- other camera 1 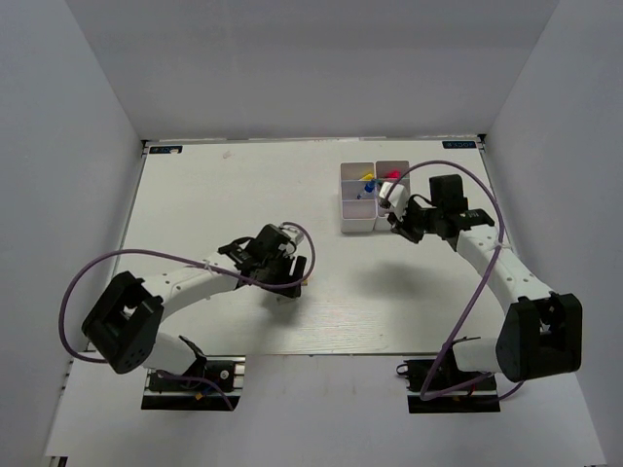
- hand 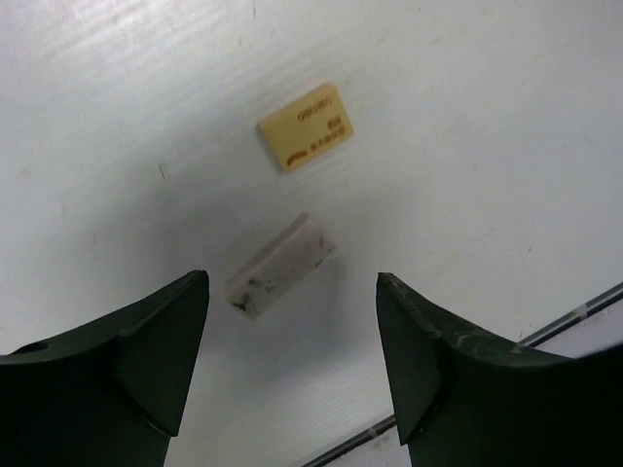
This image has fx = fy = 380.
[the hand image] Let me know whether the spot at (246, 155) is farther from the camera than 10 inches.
nope
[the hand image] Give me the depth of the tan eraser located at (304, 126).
about 6 inches
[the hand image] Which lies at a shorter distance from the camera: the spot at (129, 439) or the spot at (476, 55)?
the spot at (129, 439)
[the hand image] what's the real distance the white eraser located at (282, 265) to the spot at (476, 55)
about 5 inches
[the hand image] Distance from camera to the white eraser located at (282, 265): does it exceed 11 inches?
nope
